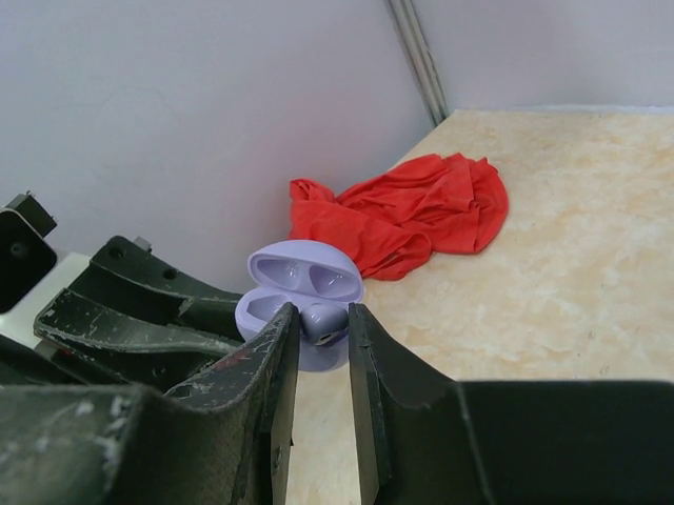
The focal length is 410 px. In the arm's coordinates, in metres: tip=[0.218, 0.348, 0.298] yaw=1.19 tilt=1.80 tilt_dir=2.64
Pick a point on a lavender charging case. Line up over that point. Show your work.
Lavender charging case: at (305, 274)
Spot straight below the gripper: (327, 313)
Gap right in the picture ≈ -0.005 m
Gap up in the picture ≈ 0.015 m
Picture right, in the arm's axes = (cos(yaw), sin(yaw)) = (cos(1.19), sin(1.19)) = (0.372, 0.928)
Picture up, in the arm's axes = (-sin(yaw), cos(yaw)) = (-0.928, 0.372)
Move = gap right * picture right + gap up * picture up = -0.005 * (0.372, 0.928) + 0.015 * (-0.928, 0.372) = (-0.016, 0.001) m
New position = tip + move = (0.218, 0.348) + (-0.016, 0.001) = (0.202, 0.349) m
Distance to move = sqrt((-0.016)^2 + 0.001^2) = 0.016 m
Lined up before the move (within 0.02 m)? 0.016 < 0.02, so yes
